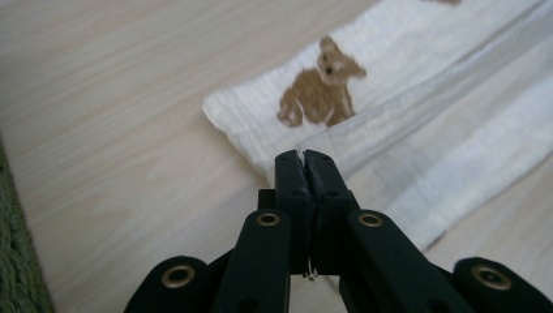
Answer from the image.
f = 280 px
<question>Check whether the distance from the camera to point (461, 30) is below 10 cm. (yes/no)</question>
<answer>no</answer>
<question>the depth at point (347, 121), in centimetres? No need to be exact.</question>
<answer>17 cm</answer>
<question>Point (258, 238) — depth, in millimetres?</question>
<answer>66 mm</answer>
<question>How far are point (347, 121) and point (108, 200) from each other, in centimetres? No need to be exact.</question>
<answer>15 cm</answer>
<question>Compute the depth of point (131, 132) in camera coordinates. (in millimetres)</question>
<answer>188 mm</answer>
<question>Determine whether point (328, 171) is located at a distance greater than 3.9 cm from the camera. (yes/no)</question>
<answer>yes</answer>
